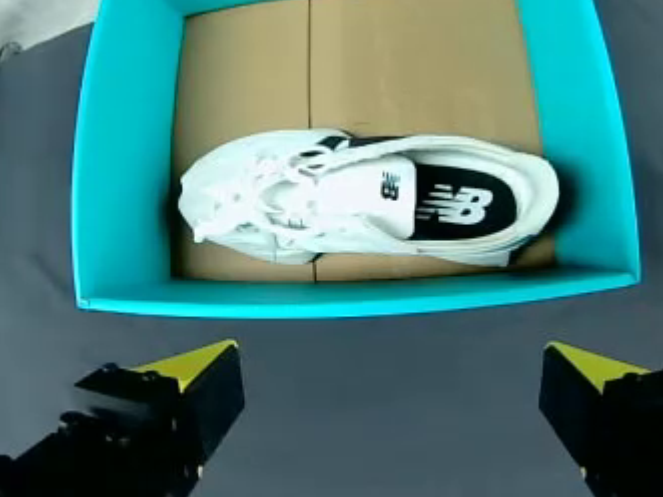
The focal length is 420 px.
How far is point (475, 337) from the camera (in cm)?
35.1
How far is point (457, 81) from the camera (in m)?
0.374
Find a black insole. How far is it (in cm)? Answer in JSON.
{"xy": [463, 203], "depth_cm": 31.3}
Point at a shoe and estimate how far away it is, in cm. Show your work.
Location: (275, 195)
Edge pixels: (368, 252), (369, 140)
Span in the image = √((369 - 368)² + (252 - 140)²) = 112 px
Real span ≈ 7.3 cm
Depth = focal length × real span / span in the image = 420 × 7.3 / 112 = 27.4 cm
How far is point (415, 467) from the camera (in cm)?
33.7
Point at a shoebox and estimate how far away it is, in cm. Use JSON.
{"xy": [431, 9], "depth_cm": 38.3}
